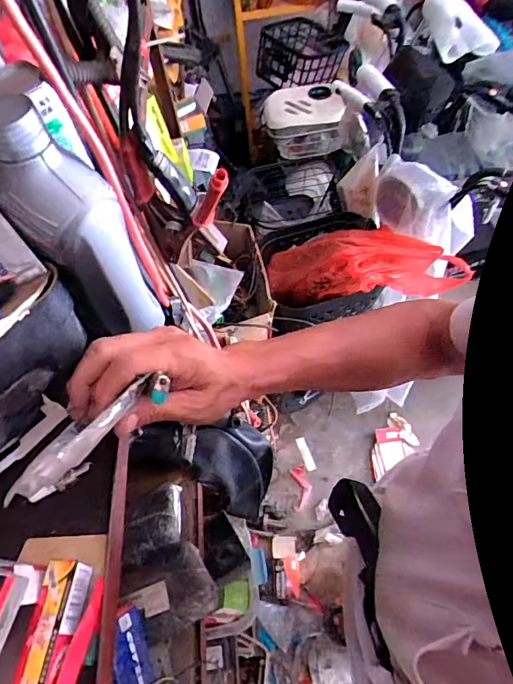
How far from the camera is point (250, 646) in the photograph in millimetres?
1081

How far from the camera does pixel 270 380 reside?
40.9 cm

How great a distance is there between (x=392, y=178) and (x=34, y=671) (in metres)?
1.06

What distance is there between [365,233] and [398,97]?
1.043 ft

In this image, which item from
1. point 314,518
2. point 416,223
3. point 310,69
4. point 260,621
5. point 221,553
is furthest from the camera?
point 310,69

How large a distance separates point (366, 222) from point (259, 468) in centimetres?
80.4

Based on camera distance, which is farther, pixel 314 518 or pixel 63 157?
pixel 314 518

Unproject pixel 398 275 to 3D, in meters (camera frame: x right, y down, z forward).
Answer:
(0.337, -0.159, 1.062)

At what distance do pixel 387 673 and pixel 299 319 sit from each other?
787mm

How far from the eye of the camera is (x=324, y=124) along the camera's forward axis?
160.8cm

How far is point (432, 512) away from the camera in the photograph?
14.29 inches

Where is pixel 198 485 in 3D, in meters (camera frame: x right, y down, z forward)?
(-0.094, 0.233, 0.727)

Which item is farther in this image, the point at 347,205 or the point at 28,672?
the point at 347,205

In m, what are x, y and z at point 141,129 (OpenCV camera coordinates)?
(-0.092, -0.168, 0.356)

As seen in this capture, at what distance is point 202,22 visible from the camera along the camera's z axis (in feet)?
6.10

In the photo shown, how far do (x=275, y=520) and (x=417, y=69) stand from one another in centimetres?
137.9

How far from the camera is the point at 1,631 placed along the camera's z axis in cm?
28.0

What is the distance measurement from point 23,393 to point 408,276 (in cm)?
90.8

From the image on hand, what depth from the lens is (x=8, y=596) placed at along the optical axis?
28.5cm

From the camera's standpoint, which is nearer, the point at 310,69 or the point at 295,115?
the point at 295,115

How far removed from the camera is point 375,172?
1148 mm

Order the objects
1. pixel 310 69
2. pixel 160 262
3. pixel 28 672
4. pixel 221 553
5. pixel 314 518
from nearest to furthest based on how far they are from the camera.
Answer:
1. pixel 28 672
2. pixel 160 262
3. pixel 221 553
4. pixel 314 518
5. pixel 310 69

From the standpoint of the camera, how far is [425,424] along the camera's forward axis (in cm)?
161.0
